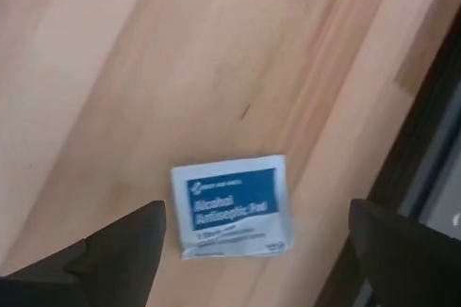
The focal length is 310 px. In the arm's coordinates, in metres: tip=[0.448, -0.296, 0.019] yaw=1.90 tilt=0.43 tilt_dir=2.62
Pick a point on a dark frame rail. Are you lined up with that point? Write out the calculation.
Dark frame rail: at (459, 102)
Going straight down, the gripper lands at: (241, 199)
Offset right in the image ≈ 0.097 m
Offset up in the image ≈ 0.042 m
Image right, in the arm's axes = (cos(yaw), sin(yaw)) = (cos(1.90), sin(1.90)) = (-0.323, 0.946)
Image up, in the arm's axes = (-sin(yaw), cos(yaw)) = (-0.946, -0.323)
Move = offset right × image right + offset up × image up = 0.097 × (-0.323, 0.946) + 0.042 × (-0.946, -0.323) = (-0.071, 0.078) m
Goal = tip + move = (0.448, -0.296) + (-0.071, 0.078) = (0.377, -0.218) m
Distance to move = √((-0.071)² + 0.078²) = 0.105 m
Lined up (within 0.02 m)? 0.105 ≥ 0.02, so no
